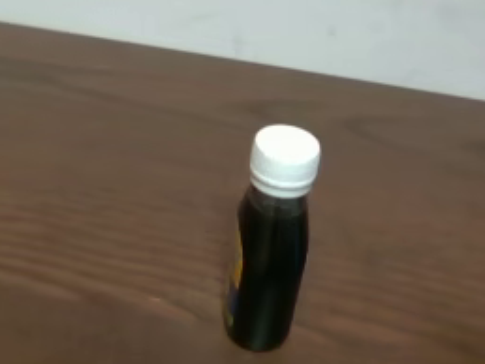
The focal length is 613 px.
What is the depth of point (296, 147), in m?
0.264
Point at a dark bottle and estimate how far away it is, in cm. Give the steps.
Position in the image: (269, 277)
Edges: (238, 233), (306, 243)
Size in pixels = sqrt((306 - 238)**2 + (243 - 233)**2) = 69 px
Real size ~ 3.2 cm
Depth = focal length * real size / size in pixels = 613 * 3.2 / 69 = 28.4 cm
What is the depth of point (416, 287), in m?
0.367
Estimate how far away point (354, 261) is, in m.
0.380
